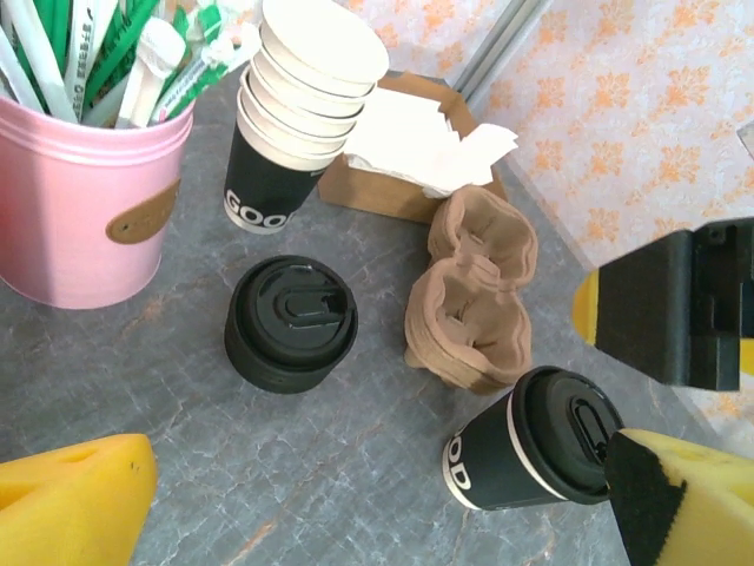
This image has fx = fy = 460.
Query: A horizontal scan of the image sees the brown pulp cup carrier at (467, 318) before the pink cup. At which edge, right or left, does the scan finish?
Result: left
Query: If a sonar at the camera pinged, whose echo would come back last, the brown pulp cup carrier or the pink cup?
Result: the brown pulp cup carrier
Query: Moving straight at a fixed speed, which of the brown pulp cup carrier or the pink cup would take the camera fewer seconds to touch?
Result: the pink cup
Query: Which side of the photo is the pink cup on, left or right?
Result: left
